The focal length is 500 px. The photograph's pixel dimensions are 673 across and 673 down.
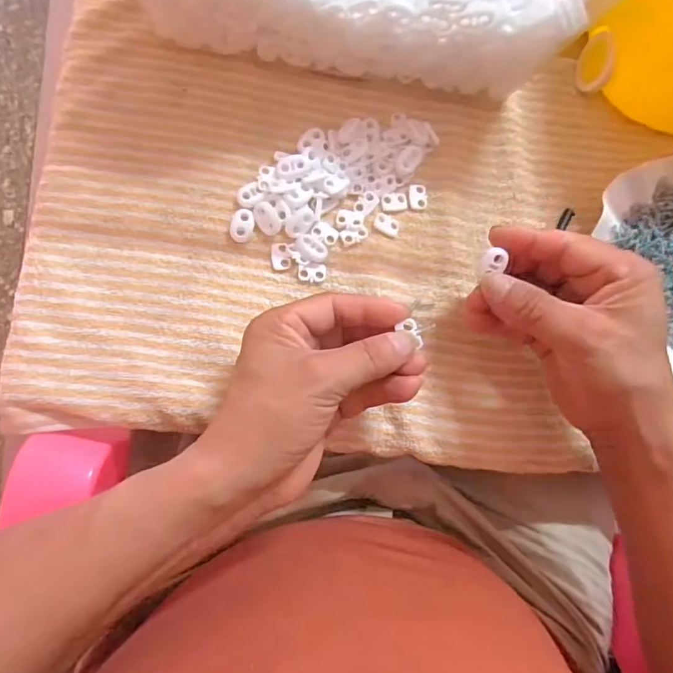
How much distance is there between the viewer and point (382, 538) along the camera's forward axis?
1.014 feet

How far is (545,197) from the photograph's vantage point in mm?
375

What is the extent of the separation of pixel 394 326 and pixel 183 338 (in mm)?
132

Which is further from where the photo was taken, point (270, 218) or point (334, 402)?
point (270, 218)

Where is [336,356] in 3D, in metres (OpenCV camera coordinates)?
(0.000, 0.010, 0.250)

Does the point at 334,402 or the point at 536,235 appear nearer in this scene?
the point at 334,402

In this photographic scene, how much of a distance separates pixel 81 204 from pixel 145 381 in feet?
0.407

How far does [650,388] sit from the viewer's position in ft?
0.857

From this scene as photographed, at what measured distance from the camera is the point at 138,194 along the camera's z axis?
12.70 inches

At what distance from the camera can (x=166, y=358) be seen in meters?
0.308

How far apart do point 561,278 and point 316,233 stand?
0.156 metres

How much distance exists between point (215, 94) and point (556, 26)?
0.714ft

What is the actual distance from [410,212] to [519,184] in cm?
8.5

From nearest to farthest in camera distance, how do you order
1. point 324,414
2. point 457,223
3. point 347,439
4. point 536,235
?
point 324,414 < point 536,235 < point 347,439 < point 457,223

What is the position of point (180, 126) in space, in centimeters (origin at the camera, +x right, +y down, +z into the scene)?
(-10.7, -14.4, 33.7)

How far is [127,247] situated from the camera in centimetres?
31.7

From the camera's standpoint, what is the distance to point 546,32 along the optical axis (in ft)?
0.974

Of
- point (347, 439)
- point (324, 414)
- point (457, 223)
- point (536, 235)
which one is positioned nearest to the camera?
point (324, 414)

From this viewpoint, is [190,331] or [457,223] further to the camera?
[457,223]

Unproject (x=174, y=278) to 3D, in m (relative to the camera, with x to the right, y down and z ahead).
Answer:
(-0.104, -0.037, 0.316)

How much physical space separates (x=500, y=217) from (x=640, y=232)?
95 mm

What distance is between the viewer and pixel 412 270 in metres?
0.348

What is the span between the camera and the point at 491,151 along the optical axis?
14.66 inches
